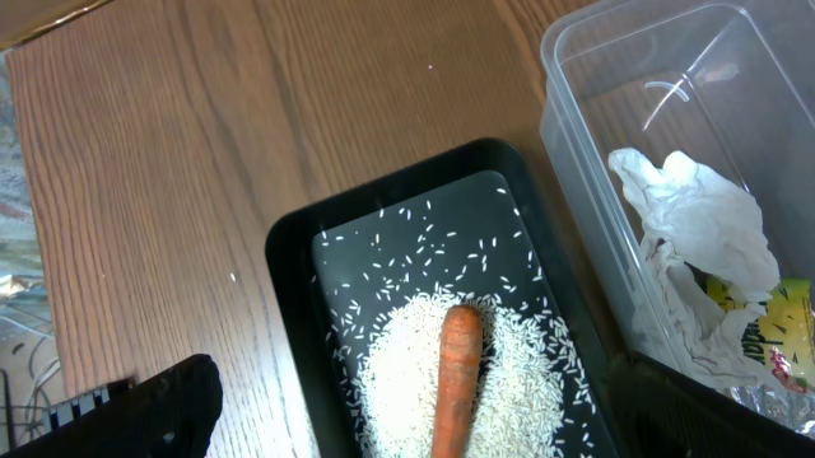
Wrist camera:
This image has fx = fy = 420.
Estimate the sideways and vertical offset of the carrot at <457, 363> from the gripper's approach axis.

right by 31 mm / down by 122 mm

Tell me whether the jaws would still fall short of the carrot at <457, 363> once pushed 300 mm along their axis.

no

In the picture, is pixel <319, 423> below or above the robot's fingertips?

below

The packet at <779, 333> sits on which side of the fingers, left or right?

right

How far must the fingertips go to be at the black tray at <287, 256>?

226 mm

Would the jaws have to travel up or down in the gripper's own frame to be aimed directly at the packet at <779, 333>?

down

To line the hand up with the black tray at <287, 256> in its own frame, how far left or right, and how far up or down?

left by 90 mm / down by 79 mm

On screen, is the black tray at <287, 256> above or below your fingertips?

above

